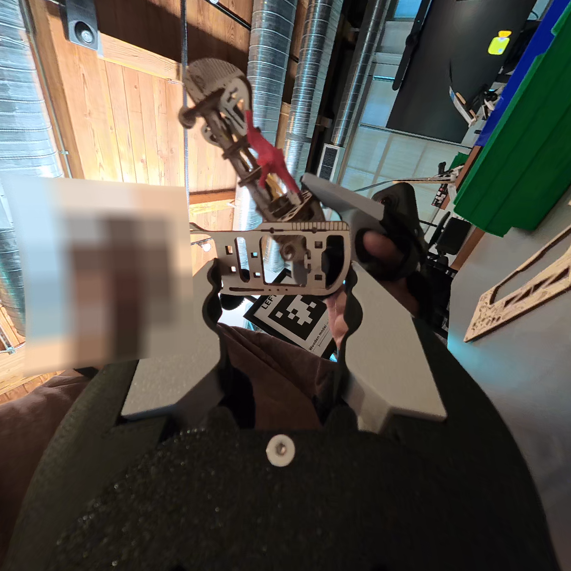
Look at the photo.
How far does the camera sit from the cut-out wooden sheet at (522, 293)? The depth of the cut-out wooden sheet at (522, 293) is 0.26 metres.
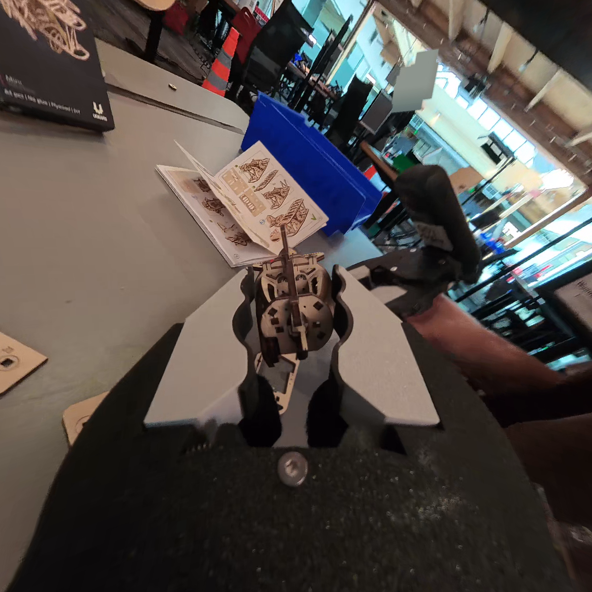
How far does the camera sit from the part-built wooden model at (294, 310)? The depth of the part-built wooden model at (294, 310) is 0.12 metres.
